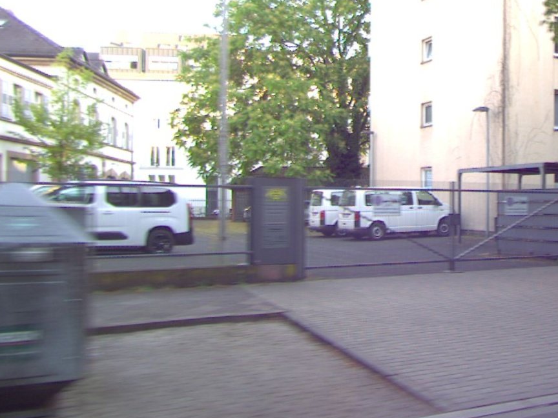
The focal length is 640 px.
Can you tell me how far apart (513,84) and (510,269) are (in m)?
13.1

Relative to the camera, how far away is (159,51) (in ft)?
219

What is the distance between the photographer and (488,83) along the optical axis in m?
23.1

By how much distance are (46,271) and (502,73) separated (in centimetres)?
2084

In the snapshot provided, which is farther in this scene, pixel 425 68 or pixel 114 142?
pixel 114 142

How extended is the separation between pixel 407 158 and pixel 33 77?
71.5ft

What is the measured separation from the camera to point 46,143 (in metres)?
33.2

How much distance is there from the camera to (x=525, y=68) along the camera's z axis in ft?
75.5

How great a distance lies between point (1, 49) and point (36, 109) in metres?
8.53

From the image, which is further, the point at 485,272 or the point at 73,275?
the point at 485,272

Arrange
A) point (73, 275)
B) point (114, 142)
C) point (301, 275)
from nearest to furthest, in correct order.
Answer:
1. point (73, 275)
2. point (301, 275)
3. point (114, 142)

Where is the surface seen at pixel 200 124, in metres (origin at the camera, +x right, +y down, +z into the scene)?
(-4.09, -4.47, 36.35)

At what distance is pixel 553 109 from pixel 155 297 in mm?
19560

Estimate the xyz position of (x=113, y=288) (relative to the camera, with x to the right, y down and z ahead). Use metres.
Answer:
(-2.35, 1.12, 10.13)

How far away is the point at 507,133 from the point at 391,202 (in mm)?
12889

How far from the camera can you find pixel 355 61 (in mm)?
37319

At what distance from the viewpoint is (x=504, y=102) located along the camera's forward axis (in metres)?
22.6

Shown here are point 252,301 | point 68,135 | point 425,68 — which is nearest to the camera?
point 252,301

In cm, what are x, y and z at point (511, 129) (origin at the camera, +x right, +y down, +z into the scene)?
(875, -290, 2277)

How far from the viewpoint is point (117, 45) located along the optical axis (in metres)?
66.9

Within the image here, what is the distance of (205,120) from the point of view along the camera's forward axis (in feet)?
119

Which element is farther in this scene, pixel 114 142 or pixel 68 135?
pixel 114 142

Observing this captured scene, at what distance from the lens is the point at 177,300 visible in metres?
9.14
